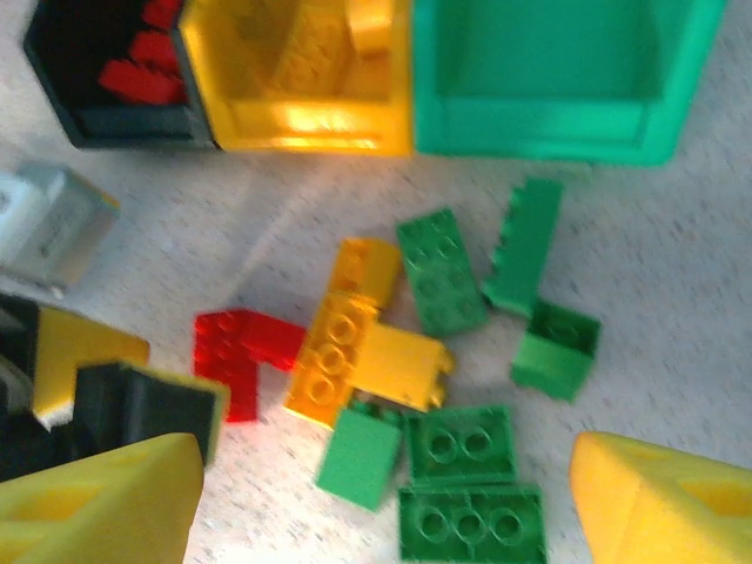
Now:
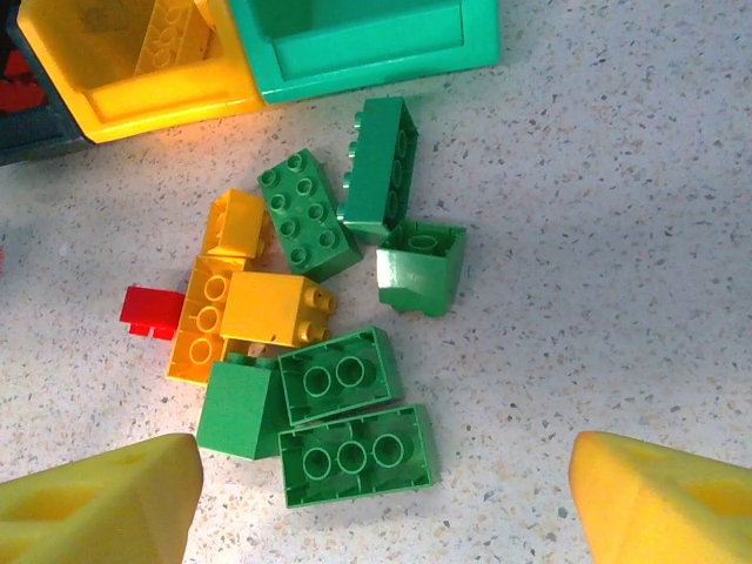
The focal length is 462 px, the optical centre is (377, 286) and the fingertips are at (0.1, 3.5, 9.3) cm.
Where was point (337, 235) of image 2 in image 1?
[473, 304]
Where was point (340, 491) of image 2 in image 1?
[452, 555]
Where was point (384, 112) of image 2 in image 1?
[544, 194]
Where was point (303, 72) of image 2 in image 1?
[466, 135]
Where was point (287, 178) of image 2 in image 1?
[429, 235]
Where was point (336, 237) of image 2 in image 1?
[472, 306]
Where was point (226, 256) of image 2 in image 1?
[357, 302]
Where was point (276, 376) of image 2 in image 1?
[401, 433]
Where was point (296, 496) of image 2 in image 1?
[408, 551]
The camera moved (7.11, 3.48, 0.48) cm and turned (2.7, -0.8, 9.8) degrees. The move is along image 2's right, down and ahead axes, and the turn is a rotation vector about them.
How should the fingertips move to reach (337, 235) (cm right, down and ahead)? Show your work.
Match in image 1: (473, 304)
Lens distortion: small
With the camera's turn undone = (473, 304) rotated by (-2.7, 0.8, -9.8) degrees = (483, 309)
Shift in x = 483 - 337 = 146 px
Pixels from centre = 483 - 377 = 106 px
Depth = (focal length × move right - pixels from centre × move ahead) / shift = (462 × 7.11 - 106 × 0.48) / 146 = (3284.82 - 50.88) / 146 = 3233.94 / 146 = 22.2 cm
Right of the camera = (x - centre x) × depth / focal length = (337 - 377) × 22.2 / 462 = -1.9 cm
Down from the camera = (y - centre y) × depth / focal length = (235 - 286) × 22.2 / 462 = -2.5 cm
Offset = (right, down, depth) - fingertips = (-1.9, -2.5, 22.2) - (0.1, 3.5, 9.3) = (-2.0, -6.0, 12.9) cm
Between the fingers? no
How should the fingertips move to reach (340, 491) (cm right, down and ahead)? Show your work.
Match in image 1: (452, 555)
Lens distortion: small
With the camera's turn undone = (452, 555) rotated by (-2.7, 0.8, -9.8) degrees = (509, 568)
Shift in x = 509 - 340 = 169 px
Pixels from centre = 509 - 377 = 132 px
Depth = (focal length × move right - pixels from centre × move ahead) / shift = (462 × 7.11 - 132 × 0.48) / 169 = (3284.82 - 63.36) / 169 = 3221.46 / 169 = 19.1 cm
Right of the camera = (x - centre x) × depth / focal length = (340 - 377) × 19.1 / 462 = -1.5 cm
Down from the camera = (y - centre y) × depth / focal length = (491 - 286) × 19.1 / 462 = 8.5 cm
Offset = (right, down, depth) - fingertips = (-1.5, 8.5, 19.1) - (0.1, 3.5, 9.3) = (-1.6, 5.0, 9.8) cm
Between the fingers? no
